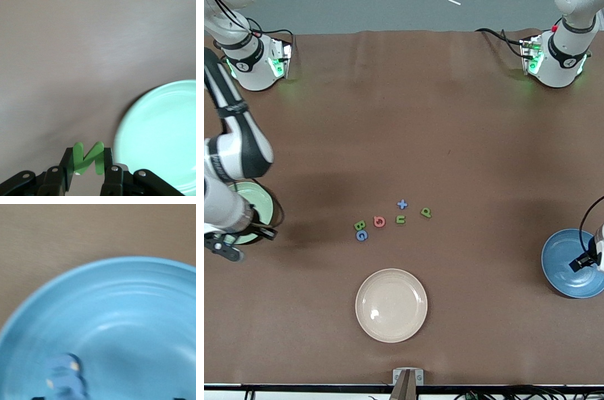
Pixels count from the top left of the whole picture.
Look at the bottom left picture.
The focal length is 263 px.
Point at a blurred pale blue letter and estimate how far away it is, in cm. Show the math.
Location: (66, 379)
Edges: (47, 385), (83, 376)
Span in pixels = sqrt((83 - 47)**2 + (385 - 376)**2) = 37 px
Real span ~ 2.5 cm
Depth = focal length * real span / span in pixels = 263 * 2.5 / 37 = 17.8 cm
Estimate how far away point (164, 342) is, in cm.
18.3
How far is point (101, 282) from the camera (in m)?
0.172
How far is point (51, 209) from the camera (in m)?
0.187
